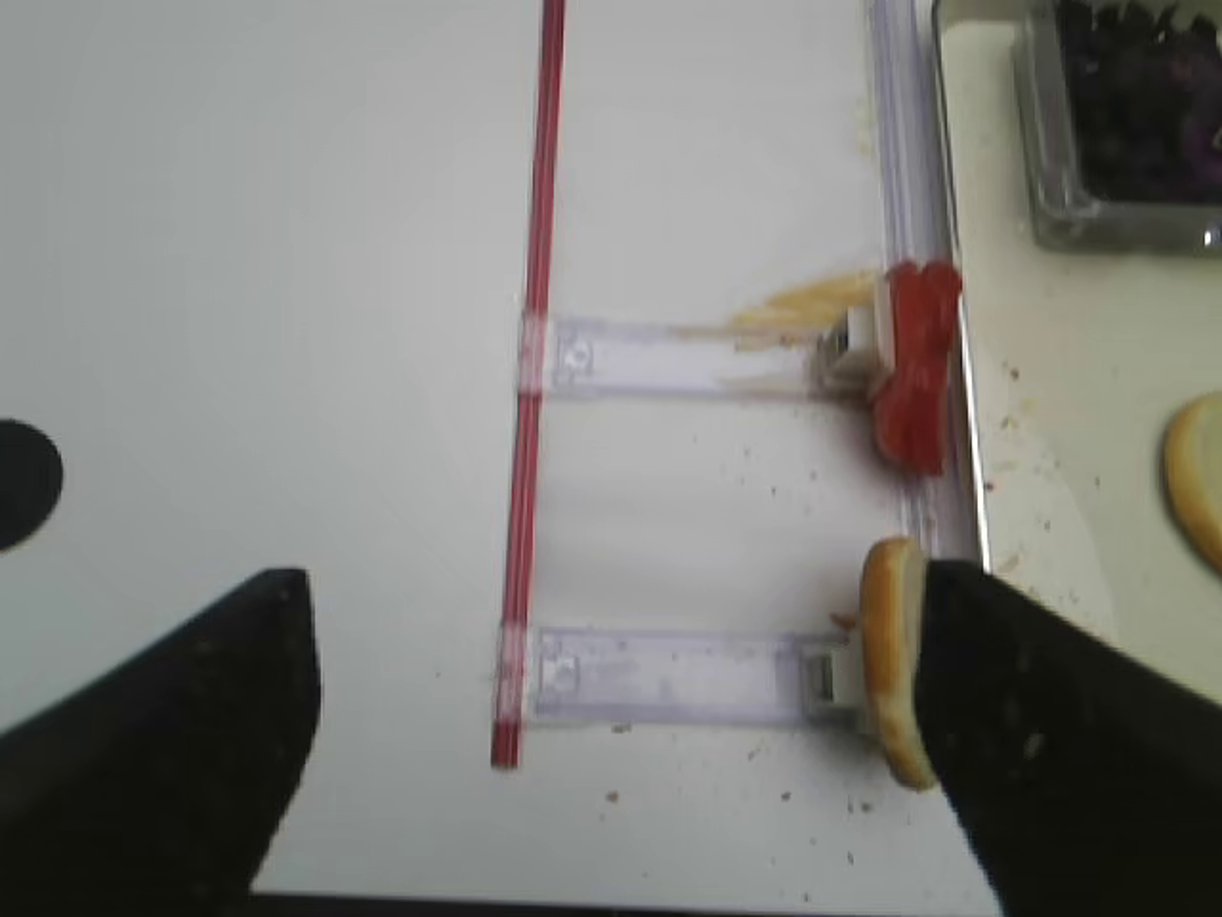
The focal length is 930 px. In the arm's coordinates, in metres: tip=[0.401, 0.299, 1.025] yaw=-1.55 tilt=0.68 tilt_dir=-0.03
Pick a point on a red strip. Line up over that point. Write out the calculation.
Red strip: at (520, 558)
Going straight down, the gripper lands at: (582, 681)
Offset right in the image ≈ -0.025 m
Offset up in the image ≈ 0.048 m
Image right, in the arm's axes = (cos(yaw), sin(yaw)) = (cos(-1.55), sin(-1.55)) = (0.021, -1.000)
Image up, in the arm's axes = (-sin(yaw), cos(yaw)) = (1.000, 0.021)
Move = offset right × image right + offset up × image up = -0.025 × (0.021, -1.000) + 0.048 × (1.000, 0.021) = (0.047, 0.026) m
New position = tip + move = (0.401, 0.299) + (0.047, 0.026) = (0.448, 0.325) m
Length of the move = √(0.047² + 0.026²) = 0.054 m
Lined up before the move (within 0.02 m)? 0.054 ≥ 0.02, so no
